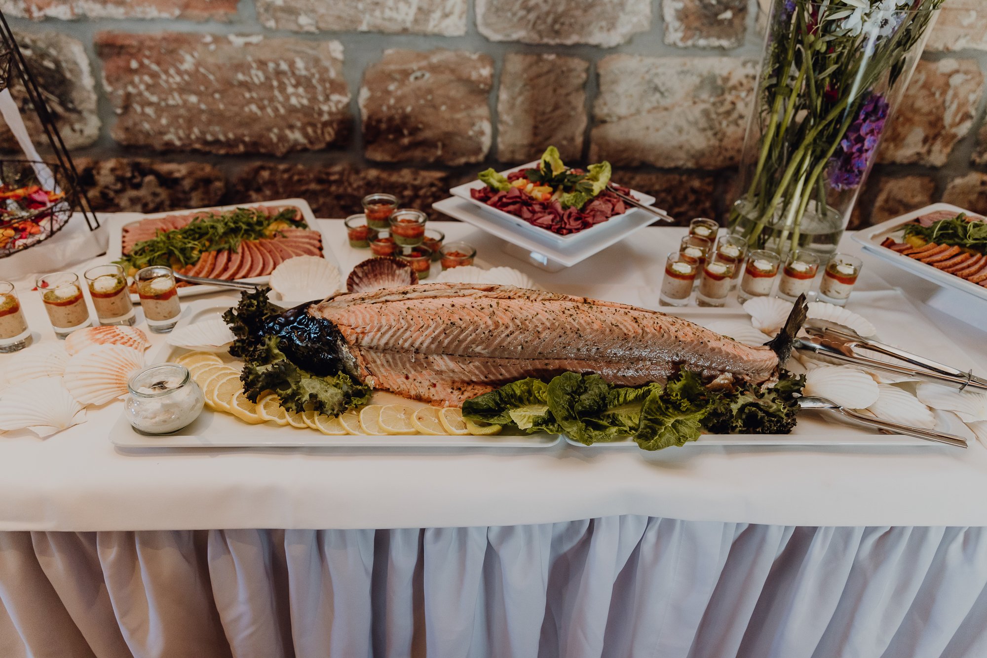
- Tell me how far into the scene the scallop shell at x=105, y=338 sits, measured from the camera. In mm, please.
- Depth: 814 millimetres.
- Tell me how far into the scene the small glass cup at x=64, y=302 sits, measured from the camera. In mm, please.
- Depth: 827 millimetres.
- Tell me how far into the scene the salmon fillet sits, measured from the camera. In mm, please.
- Depth: 764 millimetres.
